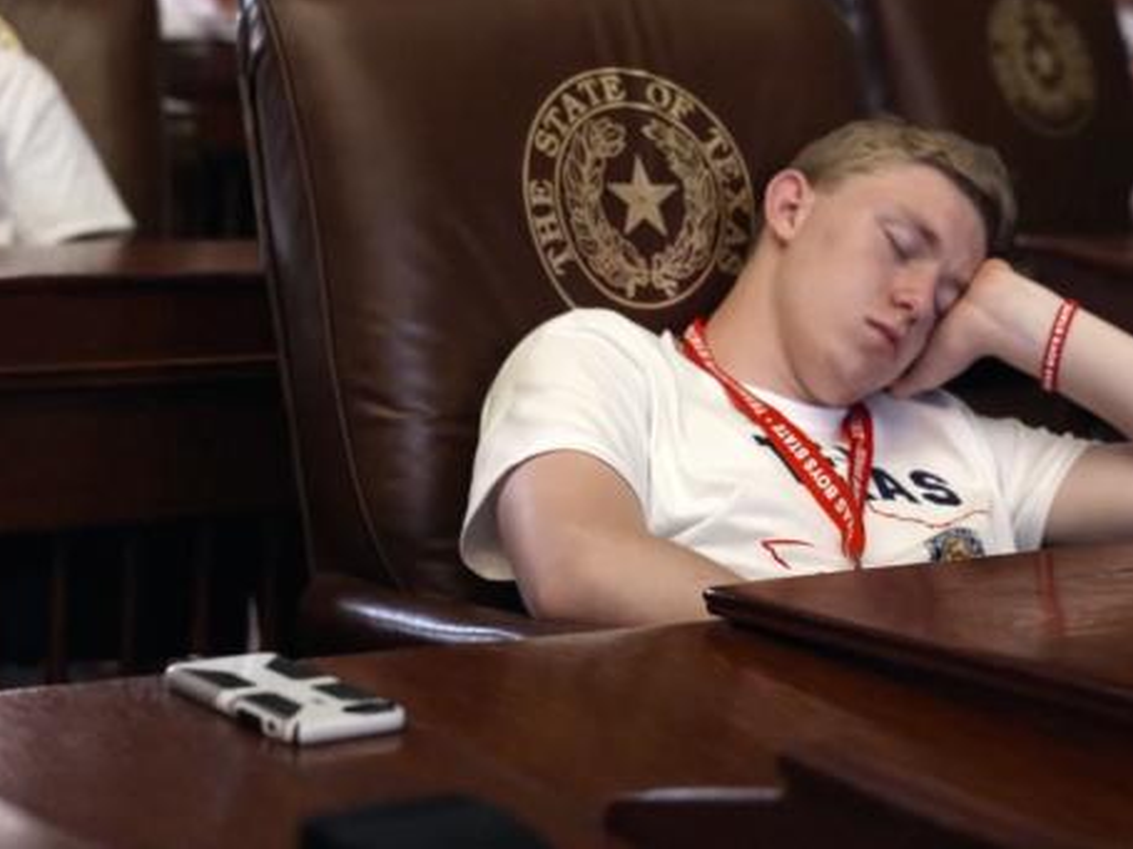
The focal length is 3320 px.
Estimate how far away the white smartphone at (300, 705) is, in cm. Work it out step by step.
Opposite edges: (164, 670), (407, 723)
Actual size across the view ≈ 11.2 cm
Size in the image = √((407 - 164)² + (723 - 670)²) = 249 px
Depth = focal length × actual size / size in the image = 3320 × 11.2 / 249 = 149.3 cm
